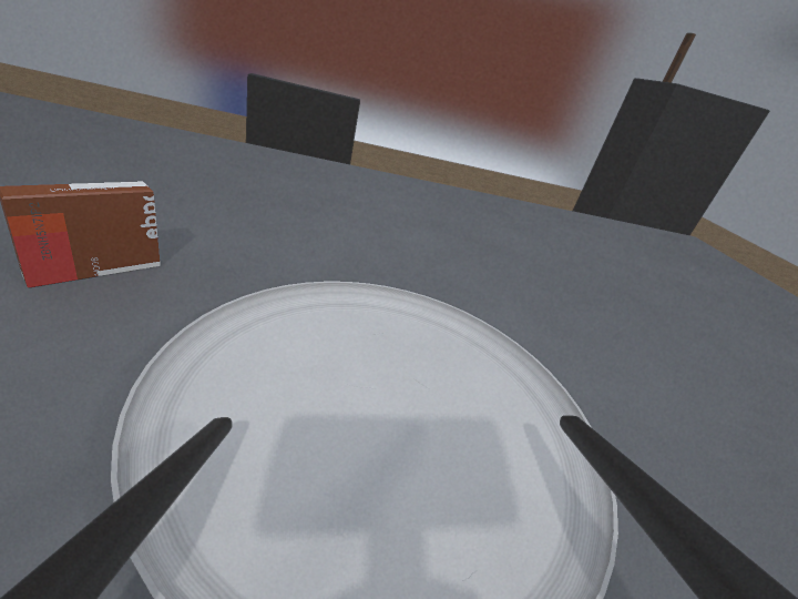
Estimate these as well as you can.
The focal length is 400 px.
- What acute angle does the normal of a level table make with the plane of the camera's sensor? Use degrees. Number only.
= 31
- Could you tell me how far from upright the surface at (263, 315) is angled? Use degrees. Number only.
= 69
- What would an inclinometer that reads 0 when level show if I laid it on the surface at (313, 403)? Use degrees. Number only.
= 0
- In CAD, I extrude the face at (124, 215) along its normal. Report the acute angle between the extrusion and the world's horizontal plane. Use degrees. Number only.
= 0
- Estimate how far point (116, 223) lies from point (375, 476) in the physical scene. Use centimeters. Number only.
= 16.8
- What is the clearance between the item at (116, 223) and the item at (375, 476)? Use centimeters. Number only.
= 6.2
